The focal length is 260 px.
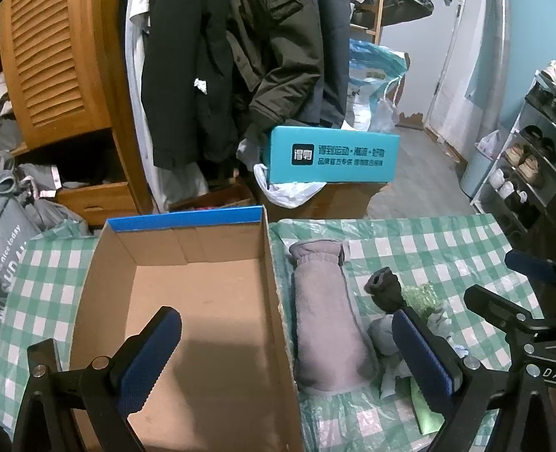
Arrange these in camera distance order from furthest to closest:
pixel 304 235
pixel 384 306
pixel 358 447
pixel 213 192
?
1. pixel 213 192
2. pixel 304 235
3. pixel 384 306
4. pixel 358 447

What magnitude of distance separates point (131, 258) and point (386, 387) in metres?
0.425

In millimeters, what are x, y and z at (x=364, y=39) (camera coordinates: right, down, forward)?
(265, -593, 616)

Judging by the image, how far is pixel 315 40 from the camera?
41.9cm

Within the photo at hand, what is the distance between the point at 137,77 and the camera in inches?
19.13

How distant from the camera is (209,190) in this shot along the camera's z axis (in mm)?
899

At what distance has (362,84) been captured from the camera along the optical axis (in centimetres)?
53.0

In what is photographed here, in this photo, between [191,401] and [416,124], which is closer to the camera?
[191,401]

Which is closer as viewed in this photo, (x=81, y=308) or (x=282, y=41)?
(x=81, y=308)

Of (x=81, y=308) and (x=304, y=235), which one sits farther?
(x=304, y=235)

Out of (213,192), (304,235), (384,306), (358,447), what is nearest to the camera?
(358,447)

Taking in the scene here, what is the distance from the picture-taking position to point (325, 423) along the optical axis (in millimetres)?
232

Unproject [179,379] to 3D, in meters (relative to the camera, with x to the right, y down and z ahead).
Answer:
(-0.130, 0.196, 0.269)

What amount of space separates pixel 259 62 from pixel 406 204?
90.8cm

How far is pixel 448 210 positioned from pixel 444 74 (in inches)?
43.70

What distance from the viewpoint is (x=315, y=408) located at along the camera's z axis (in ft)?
0.804

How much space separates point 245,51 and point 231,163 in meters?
0.476

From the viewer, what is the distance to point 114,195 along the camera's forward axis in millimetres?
740

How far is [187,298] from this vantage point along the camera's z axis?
0.347m

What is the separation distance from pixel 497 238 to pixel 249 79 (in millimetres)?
724

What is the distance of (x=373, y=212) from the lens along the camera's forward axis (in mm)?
1032

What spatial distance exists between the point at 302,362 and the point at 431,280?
293 mm

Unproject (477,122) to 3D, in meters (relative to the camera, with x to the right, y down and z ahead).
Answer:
(1.326, -0.710, 1.215)
